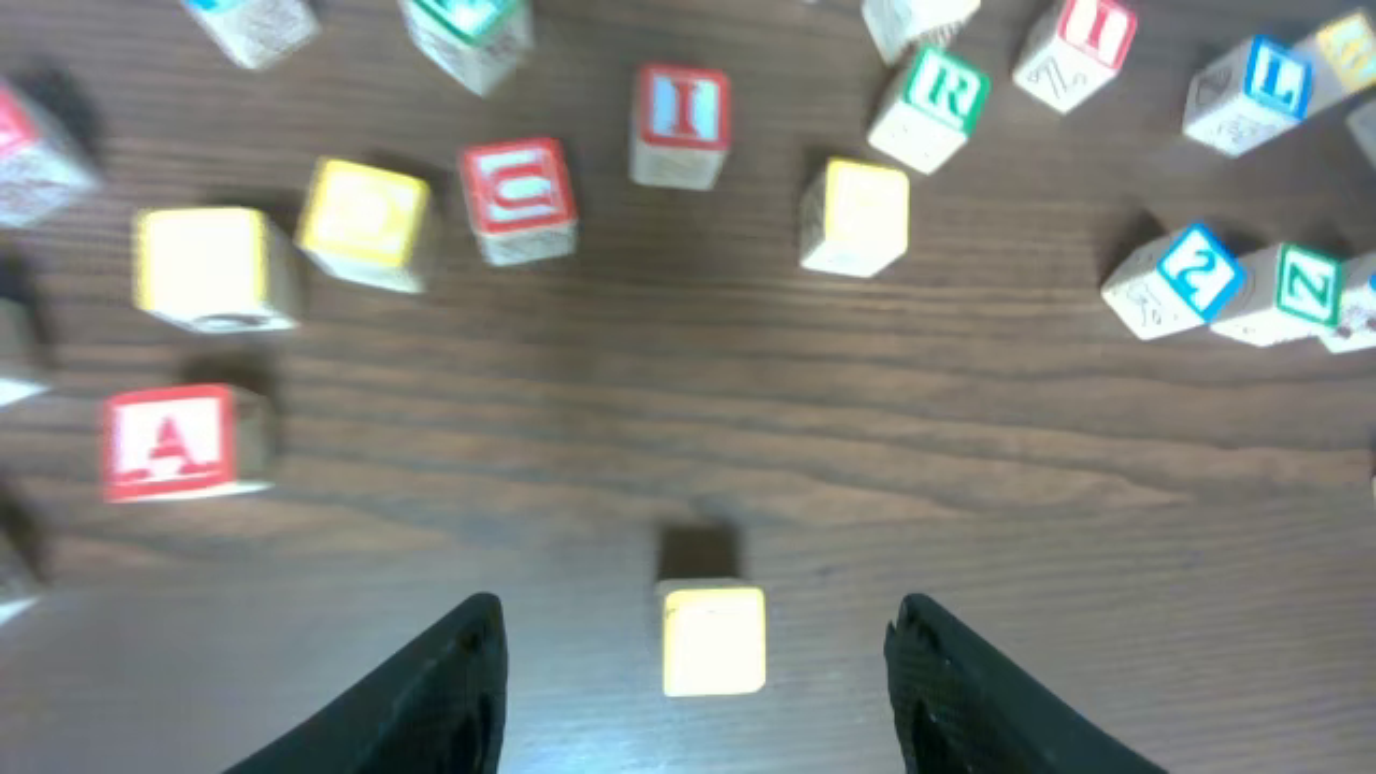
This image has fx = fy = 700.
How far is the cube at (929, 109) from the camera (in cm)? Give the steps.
Actual span ≈ 3.4 cm
Endpoints: (889, 90), (972, 131)
Span in the image = √((972 − 889)² + (131 − 90)²) = 93 px
Depth = focal length × actual span ÷ span in the image = 700 × 3.4 ÷ 93 = 25.6 cm
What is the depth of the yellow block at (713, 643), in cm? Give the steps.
Actual span ≈ 3.1 cm
Endpoints: (713, 590), (713, 695)
Span in the image = 695 − 590 = 105 px
Depth = focal length × actual span ÷ span in the image = 700 × 3.1 ÷ 105 = 20.7 cm
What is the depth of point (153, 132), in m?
0.235
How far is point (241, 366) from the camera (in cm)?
22.9
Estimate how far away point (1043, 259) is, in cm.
28.9
